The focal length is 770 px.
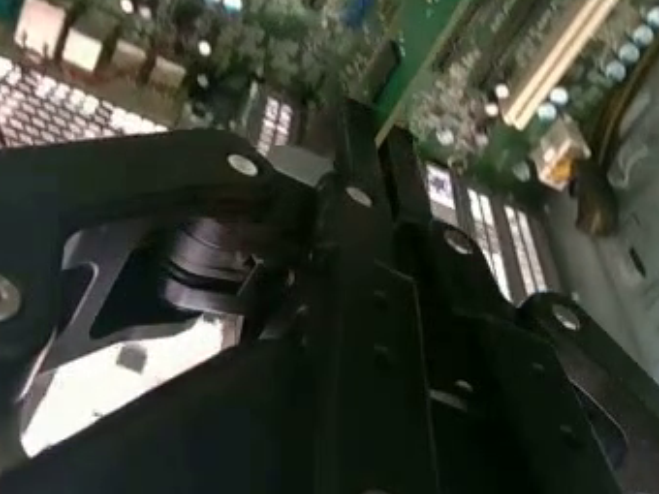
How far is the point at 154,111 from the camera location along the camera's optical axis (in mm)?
320

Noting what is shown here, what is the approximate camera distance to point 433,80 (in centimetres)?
34.0

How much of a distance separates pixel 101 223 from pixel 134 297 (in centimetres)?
2.0

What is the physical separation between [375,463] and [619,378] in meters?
0.06

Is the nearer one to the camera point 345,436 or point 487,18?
point 345,436

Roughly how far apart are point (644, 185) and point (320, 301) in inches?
9.73

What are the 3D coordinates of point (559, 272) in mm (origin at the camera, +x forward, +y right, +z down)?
(336, 99, 10)

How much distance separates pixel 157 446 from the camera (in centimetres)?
7.2

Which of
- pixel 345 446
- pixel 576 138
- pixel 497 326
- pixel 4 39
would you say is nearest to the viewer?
pixel 345 446

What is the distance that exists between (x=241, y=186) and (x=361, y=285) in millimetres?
26

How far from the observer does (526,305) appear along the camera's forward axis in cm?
12.7

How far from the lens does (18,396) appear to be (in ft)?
0.24

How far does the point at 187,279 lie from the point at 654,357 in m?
0.20

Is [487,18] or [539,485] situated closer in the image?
[539,485]

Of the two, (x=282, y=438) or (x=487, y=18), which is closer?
(x=282, y=438)

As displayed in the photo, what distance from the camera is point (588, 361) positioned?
0.382 feet

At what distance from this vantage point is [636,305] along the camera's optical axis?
28.1cm

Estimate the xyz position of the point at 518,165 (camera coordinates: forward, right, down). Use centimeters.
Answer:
(36.4, 8.9, -3.9)

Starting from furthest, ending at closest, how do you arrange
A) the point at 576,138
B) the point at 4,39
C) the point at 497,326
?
the point at 576,138 → the point at 4,39 → the point at 497,326

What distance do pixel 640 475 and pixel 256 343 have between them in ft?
0.19

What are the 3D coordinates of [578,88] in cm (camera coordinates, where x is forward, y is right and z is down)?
(33.6, 10.9, -7.0)

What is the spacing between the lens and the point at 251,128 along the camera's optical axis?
12.19 inches

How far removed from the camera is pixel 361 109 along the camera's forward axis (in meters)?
0.16
